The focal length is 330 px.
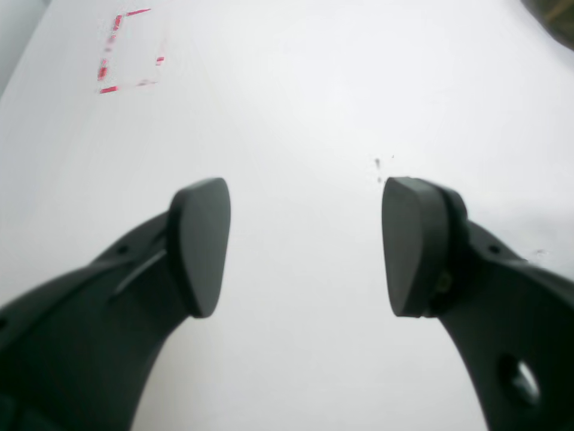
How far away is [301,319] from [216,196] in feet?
0.461

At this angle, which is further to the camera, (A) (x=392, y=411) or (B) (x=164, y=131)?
(B) (x=164, y=131)

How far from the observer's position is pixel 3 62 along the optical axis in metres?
0.528

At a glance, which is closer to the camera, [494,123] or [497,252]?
[497,252]

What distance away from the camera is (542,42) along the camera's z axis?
0.890ft

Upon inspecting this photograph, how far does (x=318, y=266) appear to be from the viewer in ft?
0.768

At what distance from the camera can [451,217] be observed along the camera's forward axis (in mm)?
76

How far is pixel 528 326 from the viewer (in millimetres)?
59

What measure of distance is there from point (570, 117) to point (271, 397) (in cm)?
30.0

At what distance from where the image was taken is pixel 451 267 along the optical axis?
7.7 centimetres

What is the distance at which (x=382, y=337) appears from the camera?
0.202m

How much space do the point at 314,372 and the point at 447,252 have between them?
6.21 inches

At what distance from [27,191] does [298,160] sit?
0.914 feet

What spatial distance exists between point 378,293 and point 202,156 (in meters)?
0.201

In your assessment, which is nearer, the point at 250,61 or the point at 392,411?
the point at 392,411

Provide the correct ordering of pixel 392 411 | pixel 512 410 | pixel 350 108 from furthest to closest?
pixel 350 108 > pixel 392 411 > pixel 512 410

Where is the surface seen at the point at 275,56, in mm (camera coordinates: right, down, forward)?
(-11, -168, 348)

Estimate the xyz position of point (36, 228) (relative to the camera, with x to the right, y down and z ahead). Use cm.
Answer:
(-23.1, 1.3, 31.9)

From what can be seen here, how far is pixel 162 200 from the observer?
29.8 centimetres

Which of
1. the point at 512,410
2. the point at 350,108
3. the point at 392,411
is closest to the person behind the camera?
the point at 512,410

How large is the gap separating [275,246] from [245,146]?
0.105 metres

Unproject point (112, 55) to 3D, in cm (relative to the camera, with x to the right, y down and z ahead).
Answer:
(-21.5, -19.8, 42.3)

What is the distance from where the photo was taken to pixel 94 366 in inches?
2.58
